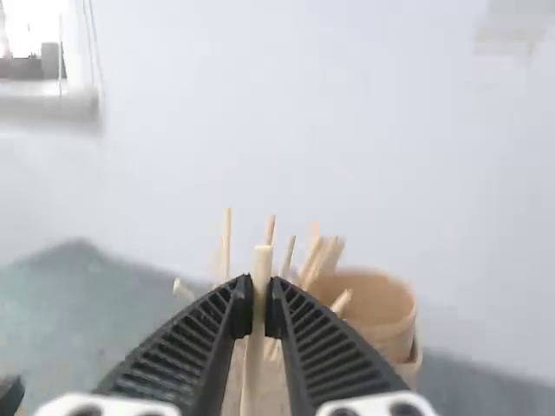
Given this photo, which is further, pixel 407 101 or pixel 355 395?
pixel 407 101

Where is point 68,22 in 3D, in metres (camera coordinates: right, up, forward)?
(-0.318, 0.273, 0.571)

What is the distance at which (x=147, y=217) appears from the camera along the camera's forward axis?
643 mm

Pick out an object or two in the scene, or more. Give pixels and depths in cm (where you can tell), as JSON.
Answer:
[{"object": "stick", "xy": [259, 260]}, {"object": "cups", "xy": [375, 312], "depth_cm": 29.7}]

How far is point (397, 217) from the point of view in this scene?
47.0 centimetres

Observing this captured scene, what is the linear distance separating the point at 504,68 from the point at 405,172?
5.45 inches

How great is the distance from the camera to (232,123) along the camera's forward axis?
20.58 inches

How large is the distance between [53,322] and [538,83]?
63.2cm

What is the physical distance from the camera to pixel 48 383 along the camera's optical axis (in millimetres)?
426

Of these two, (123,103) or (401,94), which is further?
(123,103)

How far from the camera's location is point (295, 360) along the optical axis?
90 millimetres

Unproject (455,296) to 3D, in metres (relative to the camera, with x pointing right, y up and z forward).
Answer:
(0.204, -0.106, 0.472)

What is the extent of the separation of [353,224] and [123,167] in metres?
0.380

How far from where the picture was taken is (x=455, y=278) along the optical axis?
1.526ft

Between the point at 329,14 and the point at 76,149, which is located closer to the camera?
the point at 329,14

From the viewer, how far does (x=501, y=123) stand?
0.394 meters

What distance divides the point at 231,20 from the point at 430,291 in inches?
16.21

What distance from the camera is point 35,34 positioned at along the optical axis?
602mm
